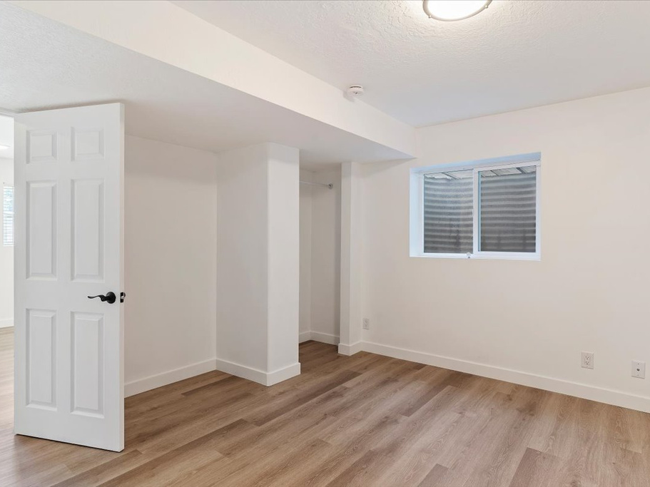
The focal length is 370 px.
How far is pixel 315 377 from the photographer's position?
11.6ft

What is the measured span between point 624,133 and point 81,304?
404 centimetres

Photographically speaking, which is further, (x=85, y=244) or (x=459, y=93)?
(x=459, y=93)

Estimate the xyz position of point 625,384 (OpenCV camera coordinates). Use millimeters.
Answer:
(2334, 1097, 2807)

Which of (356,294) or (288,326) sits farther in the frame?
(356,294)

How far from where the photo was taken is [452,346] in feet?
12.2

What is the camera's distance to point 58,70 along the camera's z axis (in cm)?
196

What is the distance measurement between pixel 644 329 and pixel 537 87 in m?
2.00

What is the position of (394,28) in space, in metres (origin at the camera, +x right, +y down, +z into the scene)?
(0.38, -1.17, 2.02)

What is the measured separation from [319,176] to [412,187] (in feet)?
4.35

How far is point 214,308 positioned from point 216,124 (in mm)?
1860

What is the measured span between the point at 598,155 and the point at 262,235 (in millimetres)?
2863

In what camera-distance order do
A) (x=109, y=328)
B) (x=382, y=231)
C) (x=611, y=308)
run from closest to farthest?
(x=109, y=328) < (x=611, y=308) < (x=382, y=231)

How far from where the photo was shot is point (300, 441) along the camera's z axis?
7.91 ft

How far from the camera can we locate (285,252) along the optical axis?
3540mm

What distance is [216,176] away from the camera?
380 cm

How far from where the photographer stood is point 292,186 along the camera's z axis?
360 centimetres

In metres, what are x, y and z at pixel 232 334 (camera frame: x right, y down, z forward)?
(-0.90, 0.89, 3.67)

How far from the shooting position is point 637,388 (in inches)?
109

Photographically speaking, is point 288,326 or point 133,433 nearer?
point 133,433

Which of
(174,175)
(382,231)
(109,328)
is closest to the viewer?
(109,328)

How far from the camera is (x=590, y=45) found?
7.00 feet

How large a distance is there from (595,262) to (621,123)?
109cm
